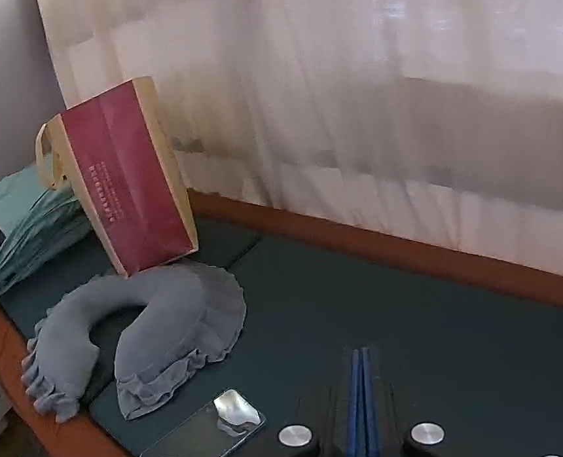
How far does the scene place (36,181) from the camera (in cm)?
97.0

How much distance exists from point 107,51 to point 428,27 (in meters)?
0.88

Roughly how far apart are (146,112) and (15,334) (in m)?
0.54

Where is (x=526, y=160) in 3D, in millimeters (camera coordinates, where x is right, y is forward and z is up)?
(366, 523, 111)

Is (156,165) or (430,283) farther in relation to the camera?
(156,165)

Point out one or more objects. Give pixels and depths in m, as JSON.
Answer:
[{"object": "grey U-shaped pillow", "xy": [148, 327], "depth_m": 0.574}, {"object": "flat shiny wrapper", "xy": [211, 429], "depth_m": 0.457}, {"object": "red paper bag", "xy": [132, 186], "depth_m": 0.672}]

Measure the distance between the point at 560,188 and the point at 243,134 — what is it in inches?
24.87

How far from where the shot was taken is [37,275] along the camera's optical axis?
86.0 cm

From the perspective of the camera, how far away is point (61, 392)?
514mm

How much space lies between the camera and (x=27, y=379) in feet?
1.83

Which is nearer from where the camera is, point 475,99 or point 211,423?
point 211,423

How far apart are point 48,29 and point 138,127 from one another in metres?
0.92

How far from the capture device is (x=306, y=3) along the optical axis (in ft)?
1.95

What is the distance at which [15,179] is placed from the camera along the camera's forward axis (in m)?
1.06

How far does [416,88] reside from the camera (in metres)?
0.57

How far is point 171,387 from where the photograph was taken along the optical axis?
51.8cm

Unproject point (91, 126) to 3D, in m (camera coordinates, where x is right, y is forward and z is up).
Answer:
(-0.328, 0.617, 0.174)
